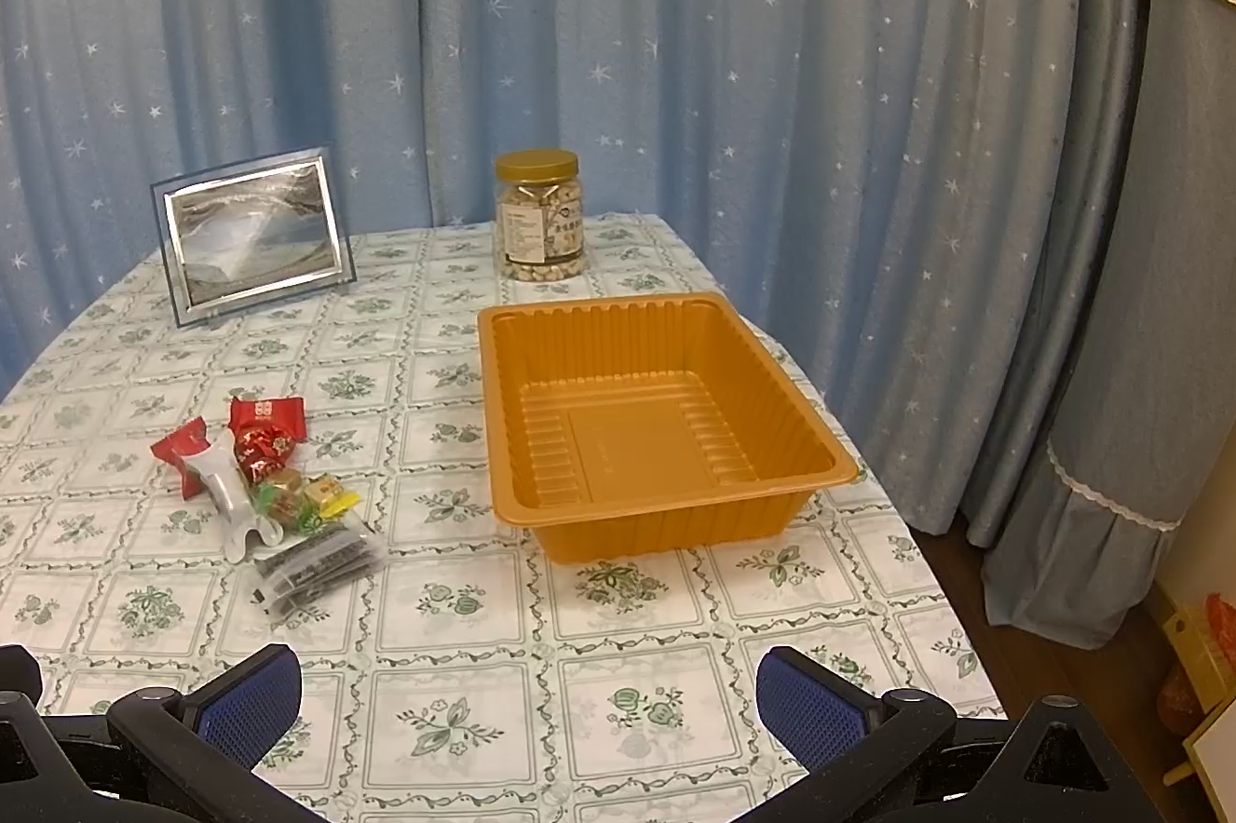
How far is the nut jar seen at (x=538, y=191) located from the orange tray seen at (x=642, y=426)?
33.6 cm
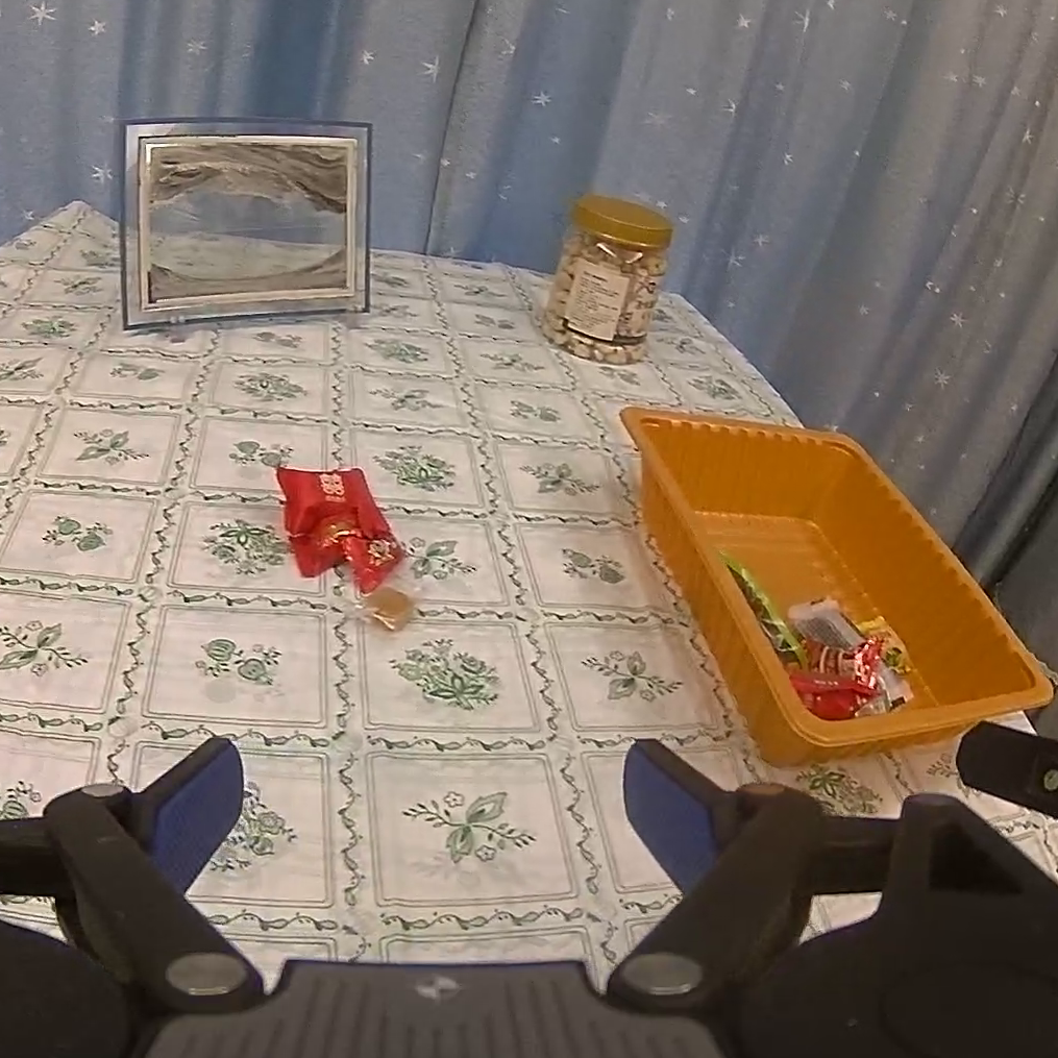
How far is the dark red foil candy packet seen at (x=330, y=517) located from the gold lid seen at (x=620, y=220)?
41.2 cm
